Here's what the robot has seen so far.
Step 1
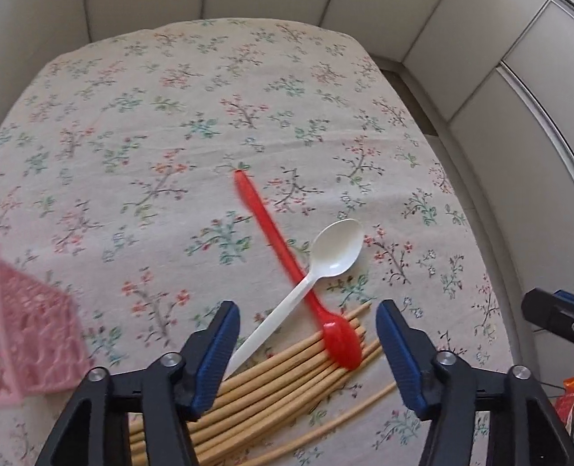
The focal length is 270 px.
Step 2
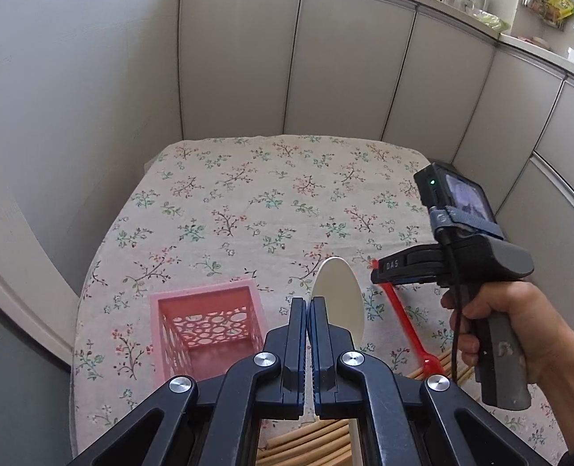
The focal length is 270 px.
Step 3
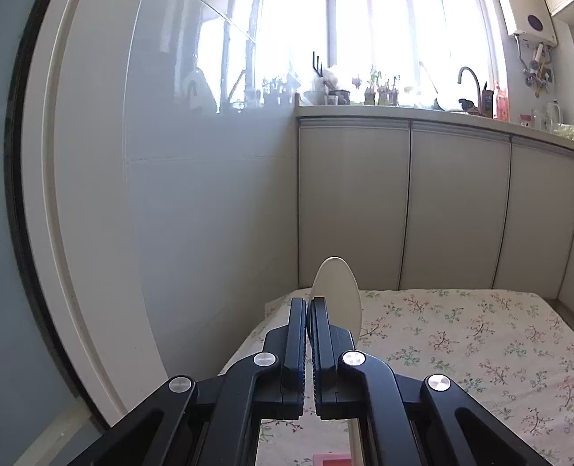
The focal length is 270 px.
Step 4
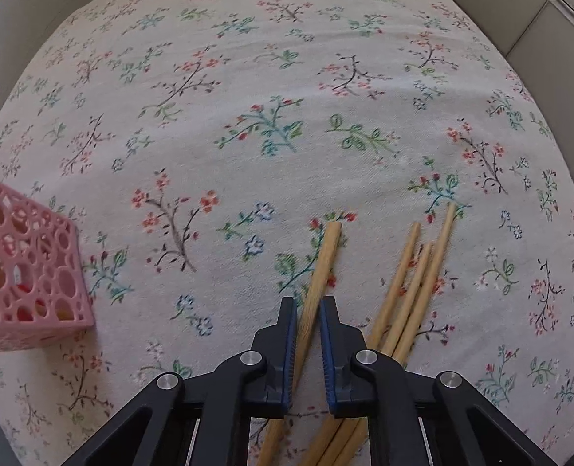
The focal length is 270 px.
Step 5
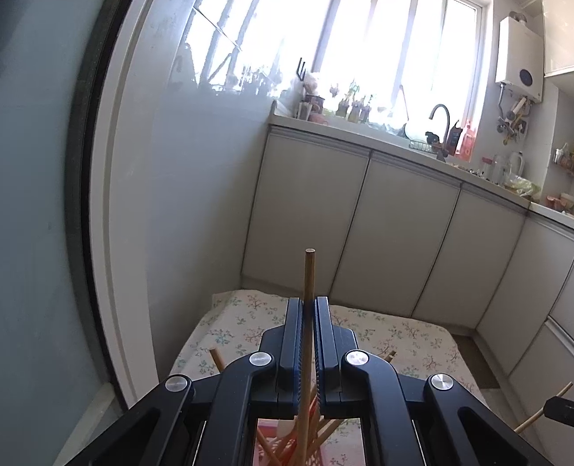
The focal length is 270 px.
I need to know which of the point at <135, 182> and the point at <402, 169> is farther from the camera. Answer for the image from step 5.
point at <402, 169>

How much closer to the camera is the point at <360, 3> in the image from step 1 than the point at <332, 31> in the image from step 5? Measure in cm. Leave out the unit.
74.4

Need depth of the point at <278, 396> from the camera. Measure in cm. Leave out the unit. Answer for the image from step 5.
6.8

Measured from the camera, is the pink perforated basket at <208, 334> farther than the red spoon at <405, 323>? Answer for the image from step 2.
no

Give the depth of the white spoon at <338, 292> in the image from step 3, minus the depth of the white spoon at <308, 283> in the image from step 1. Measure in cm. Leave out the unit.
-6.4

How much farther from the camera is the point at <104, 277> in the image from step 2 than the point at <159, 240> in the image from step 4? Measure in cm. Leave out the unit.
13.8

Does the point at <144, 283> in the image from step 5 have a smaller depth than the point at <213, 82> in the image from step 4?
no

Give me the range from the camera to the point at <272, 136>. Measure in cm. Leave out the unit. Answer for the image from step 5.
101.5

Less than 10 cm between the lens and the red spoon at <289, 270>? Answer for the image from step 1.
no

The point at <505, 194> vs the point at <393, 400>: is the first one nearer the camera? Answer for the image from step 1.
no

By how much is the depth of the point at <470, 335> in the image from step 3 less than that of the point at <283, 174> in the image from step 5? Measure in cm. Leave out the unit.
68.9

